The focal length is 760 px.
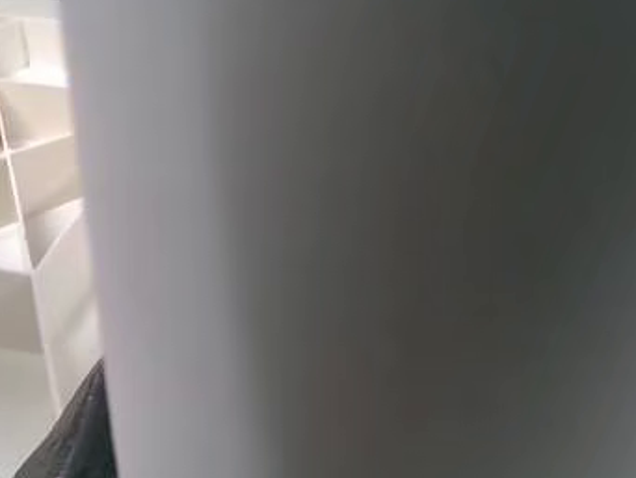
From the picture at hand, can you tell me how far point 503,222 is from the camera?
0.156ft

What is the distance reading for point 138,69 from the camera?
50 millimetres

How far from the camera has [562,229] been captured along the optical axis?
0.156ft

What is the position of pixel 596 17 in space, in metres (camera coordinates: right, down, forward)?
(0.016, -0.013, 0.044)

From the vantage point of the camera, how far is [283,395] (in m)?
0.053

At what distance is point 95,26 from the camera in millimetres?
51

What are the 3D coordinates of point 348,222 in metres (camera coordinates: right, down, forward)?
(0.002, -0.001, 0.048)

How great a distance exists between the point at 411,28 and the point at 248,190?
0.047ft

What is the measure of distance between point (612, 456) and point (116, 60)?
4.5cm

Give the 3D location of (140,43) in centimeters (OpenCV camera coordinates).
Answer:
(-1.2, -1.3, 4.9)

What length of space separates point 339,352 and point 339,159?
0.044ft

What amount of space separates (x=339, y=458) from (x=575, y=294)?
0.020 m

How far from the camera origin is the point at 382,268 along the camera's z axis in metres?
0.049

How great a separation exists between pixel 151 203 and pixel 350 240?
1.5 cm

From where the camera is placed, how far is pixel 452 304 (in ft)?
0.162

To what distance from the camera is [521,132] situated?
0.046m

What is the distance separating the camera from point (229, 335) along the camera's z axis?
0.052 m

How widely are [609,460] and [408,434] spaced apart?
1.5 centimetres
